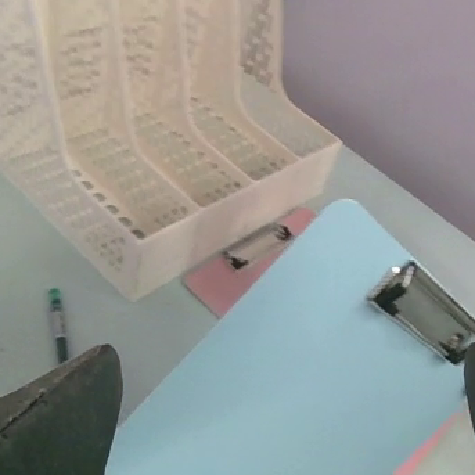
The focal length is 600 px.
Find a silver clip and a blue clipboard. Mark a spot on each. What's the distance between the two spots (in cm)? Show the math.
Silver clip: at (405, 297), depth ≈ 29.4 cm
Blue clipboard: at (308, 396), depth ≈ 30.4 cm
Gap in the image plane ≈ 7.0 cm
Depth gap = 30.4 − 29.4 = 1.0 cm
Straight-line distance = √(gap in the image plane² + depth gap²) = √(7.0² + 1.0²) = 7.1 cm
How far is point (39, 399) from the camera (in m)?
0.104
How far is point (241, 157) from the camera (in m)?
0.813
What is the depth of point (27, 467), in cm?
9.8
